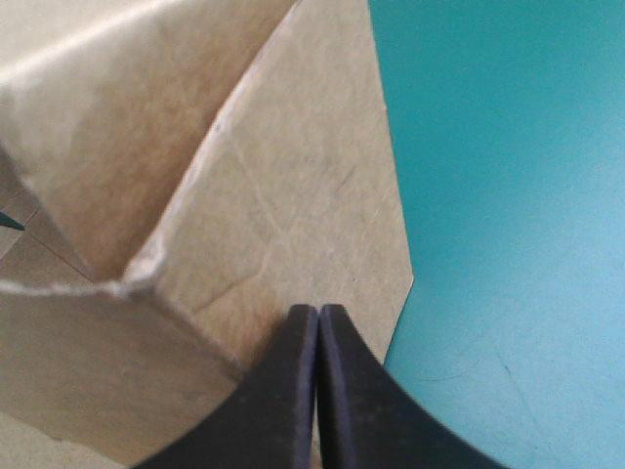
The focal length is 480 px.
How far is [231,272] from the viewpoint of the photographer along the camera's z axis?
9.9 cm

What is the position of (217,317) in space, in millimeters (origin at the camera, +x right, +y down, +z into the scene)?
(-19, 21, 97)

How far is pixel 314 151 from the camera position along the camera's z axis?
126 mm

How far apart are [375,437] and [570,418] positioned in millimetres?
180

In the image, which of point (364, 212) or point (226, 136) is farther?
point (364, 212)

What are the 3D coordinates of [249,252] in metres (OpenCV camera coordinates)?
(-0.013, 0.009, 0.105)

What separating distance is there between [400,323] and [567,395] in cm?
7.7

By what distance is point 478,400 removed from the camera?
218mm

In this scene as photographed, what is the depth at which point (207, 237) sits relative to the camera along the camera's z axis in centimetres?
9.1

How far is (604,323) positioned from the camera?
21.8cm

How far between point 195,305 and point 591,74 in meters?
0.28

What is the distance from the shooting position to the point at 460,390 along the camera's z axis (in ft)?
0.73

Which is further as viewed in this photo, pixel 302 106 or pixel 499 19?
pixel 499 19

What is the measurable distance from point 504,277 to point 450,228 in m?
0.04

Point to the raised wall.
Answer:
(118, 128)

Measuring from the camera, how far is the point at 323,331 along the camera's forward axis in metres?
0.10

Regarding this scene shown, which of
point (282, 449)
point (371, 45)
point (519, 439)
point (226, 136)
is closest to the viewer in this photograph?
point (282, 449)

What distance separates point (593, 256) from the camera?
233mm
